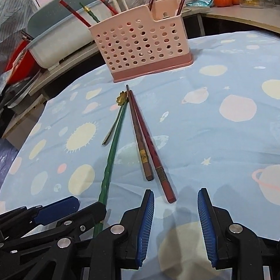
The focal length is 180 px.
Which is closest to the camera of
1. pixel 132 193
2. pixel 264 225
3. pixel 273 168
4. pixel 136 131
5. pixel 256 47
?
pixel 264 225

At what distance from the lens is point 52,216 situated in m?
0.165

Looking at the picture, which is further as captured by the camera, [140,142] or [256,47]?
[256,47]

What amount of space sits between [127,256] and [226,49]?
409 mm

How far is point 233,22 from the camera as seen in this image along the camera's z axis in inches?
18.56

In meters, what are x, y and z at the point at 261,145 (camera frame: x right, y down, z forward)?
(0.118, 0.004, 0.148)

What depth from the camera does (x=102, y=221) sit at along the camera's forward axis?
16.4 centimetres

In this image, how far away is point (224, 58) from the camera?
0.299m

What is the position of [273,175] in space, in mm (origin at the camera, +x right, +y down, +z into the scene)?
(115, 30, 123)

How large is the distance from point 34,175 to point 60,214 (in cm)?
15.3

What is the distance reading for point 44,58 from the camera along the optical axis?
65.8 centimetres

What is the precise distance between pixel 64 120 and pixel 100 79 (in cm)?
16.0

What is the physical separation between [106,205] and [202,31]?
789 mm

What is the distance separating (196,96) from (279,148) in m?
0.138

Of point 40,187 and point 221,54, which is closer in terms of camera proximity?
point 40,187

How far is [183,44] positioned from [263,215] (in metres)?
0.317

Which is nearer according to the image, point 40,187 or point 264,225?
point 264,225

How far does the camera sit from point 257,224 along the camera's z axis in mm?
104

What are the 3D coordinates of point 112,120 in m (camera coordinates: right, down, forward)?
(-0.045, -0.031, 0.287)

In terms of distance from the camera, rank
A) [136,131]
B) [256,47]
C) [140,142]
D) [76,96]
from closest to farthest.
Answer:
[140,142], [136,131], [256,47], [76,96]

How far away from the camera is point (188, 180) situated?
15.8 centimetres

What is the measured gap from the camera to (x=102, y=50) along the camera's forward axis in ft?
1.153

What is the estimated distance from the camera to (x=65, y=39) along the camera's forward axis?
631 mm
